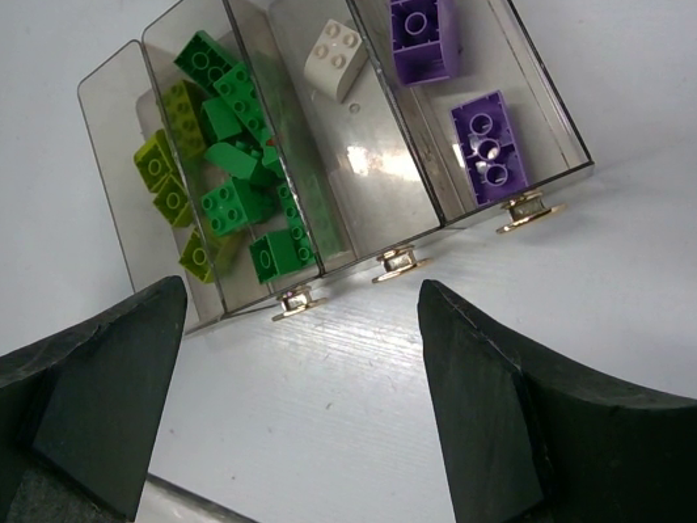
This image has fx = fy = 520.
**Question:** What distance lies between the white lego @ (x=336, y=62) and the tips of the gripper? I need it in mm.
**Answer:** About 246 millimetres from the white lego @ (x=336, y=62).

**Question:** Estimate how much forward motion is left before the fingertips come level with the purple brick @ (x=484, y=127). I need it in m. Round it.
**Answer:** The purple brick @ (x=484, y=127): 0.17 metres.

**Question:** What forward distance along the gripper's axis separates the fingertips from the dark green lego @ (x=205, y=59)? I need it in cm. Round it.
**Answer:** 28 centimetres along the approach axis.

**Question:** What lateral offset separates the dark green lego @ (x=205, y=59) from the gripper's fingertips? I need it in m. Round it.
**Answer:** I'd say 0.09 metres to the left.

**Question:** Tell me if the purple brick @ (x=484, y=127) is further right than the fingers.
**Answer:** yes

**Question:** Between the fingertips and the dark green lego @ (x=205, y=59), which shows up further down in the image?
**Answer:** The fingertips are further down in the image.

